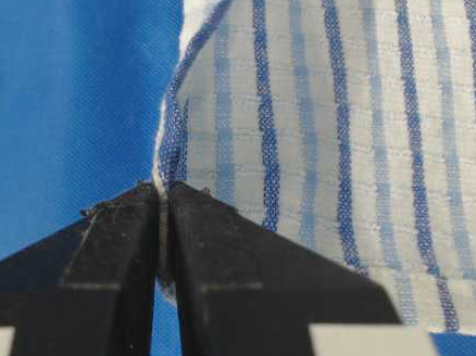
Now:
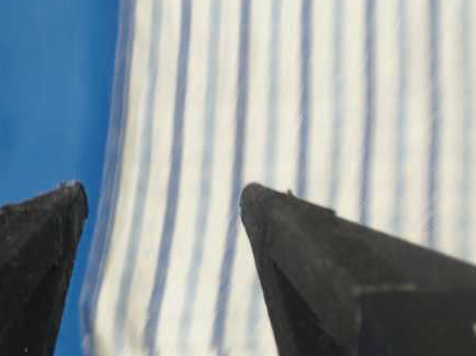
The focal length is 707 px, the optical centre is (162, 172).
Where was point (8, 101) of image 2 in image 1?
out of view
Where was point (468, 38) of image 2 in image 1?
out of view
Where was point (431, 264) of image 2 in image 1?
on the gripper
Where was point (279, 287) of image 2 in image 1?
on the gripper
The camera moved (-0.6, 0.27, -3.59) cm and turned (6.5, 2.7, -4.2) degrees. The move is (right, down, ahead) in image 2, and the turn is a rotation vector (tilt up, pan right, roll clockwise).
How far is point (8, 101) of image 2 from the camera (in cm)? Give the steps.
Same point in image 1: out of view, so can't triangulate
Estimated depth ~ 30.0 cm
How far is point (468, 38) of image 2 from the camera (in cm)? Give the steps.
Same point in image 1: out of view, so can't triangulate
Estimated depth ~ 30.1 cm
